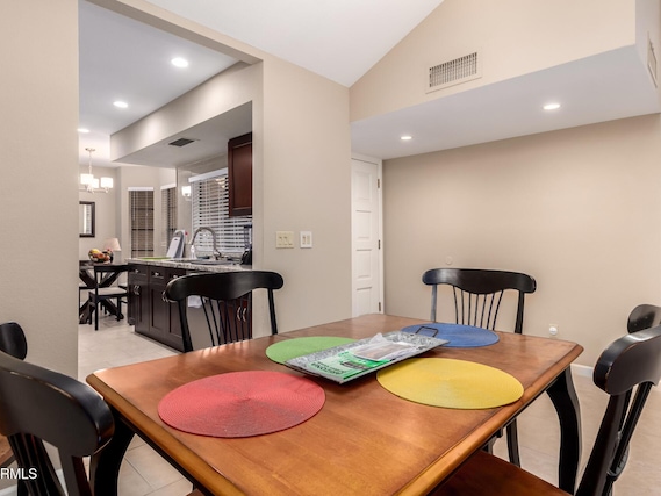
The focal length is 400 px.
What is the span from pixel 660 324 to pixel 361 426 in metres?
0.67

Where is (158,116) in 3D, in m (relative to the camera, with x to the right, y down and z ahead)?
(-1.79, -1.37, 4.10)

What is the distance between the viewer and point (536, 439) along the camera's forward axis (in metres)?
2.29

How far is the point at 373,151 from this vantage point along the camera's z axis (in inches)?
175

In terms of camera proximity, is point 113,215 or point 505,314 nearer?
point 505,314

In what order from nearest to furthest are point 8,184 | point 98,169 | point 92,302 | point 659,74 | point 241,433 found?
point 241,433 < point 8,184 < point 659,74 < point 92,302 < point 98,169

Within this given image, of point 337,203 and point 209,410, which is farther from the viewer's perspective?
point 337,203

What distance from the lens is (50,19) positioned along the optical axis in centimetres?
182

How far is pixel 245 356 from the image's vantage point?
126 centimetres

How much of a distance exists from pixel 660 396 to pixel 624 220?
4.46ft

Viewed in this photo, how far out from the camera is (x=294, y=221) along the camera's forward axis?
2919 millimetres

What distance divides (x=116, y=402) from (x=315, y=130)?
2.54 meters

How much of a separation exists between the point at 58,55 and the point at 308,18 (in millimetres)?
1460

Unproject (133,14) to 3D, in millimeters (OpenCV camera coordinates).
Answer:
(-1082, -1281, 2159)

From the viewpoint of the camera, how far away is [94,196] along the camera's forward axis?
7.48 m

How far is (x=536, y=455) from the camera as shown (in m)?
2.11

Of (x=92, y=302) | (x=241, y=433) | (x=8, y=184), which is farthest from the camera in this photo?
(x=92, y=302)

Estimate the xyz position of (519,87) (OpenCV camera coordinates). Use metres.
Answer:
(1.23, -1.04, 2.57)

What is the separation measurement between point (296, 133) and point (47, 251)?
177cm

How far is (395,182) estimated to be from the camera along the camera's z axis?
482 centimetres

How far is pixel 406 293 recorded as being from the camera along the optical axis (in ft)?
15.6

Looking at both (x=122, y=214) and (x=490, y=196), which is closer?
(x=490, y=196)

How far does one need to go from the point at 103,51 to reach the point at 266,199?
1.65 metres
